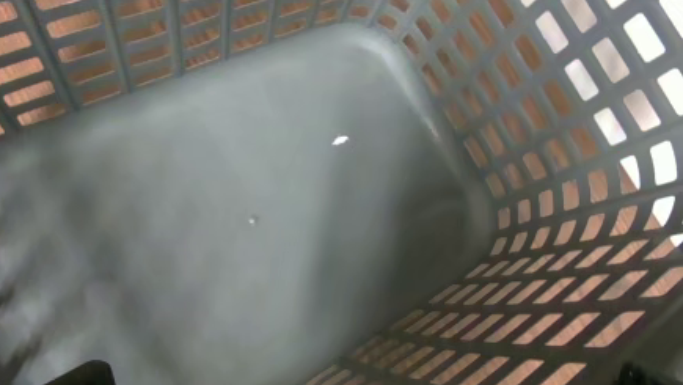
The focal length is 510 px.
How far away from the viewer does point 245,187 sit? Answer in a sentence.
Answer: Relative to the camera, point 245,187 sits at a depth of 36.1 cm.
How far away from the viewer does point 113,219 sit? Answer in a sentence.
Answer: Relative to the camera, point 113,219 sits at a depth of 33.2 cm.
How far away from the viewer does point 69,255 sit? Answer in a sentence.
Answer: Relative to the camera, point 69,255 sits at a depth of 31.9 cm.
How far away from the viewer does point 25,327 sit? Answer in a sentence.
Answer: Relative to the camera, point 25,327 sits at a depth of 30.2 cm.
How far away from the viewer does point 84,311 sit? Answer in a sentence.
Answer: Relative to the camera, point 84,311 sits at a depth of 31.2 cm.
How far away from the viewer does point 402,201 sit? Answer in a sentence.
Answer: Relative to the camera, point 402,201 sits at a depth of 39.1 cm.
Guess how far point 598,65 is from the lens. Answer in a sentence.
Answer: The distance between the lens and point 598,65 is 28.8 cm.
